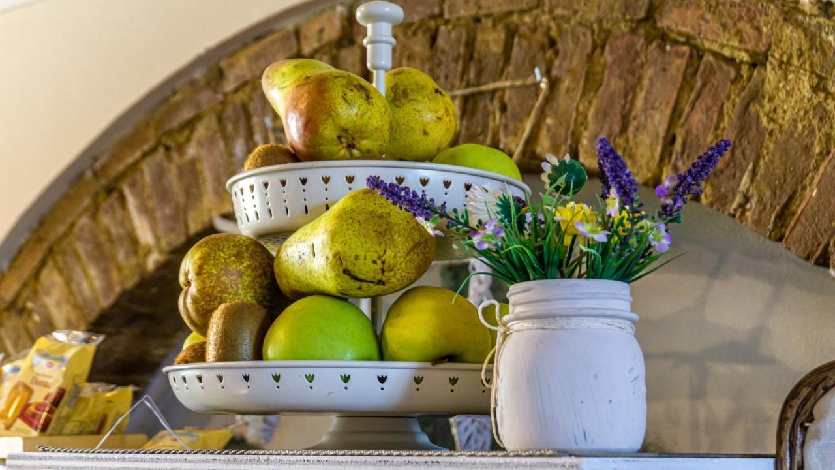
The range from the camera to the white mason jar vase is thirty-five inches.
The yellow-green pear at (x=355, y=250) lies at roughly forty inches from the camera.
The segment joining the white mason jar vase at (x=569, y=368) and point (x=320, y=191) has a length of eleven inches.
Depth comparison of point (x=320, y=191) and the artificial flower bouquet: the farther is point (x=320, y=191).
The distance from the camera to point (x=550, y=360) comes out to thirty-five inches.
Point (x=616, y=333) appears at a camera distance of thirty-six inches.
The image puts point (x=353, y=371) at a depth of thirty-nine inches.
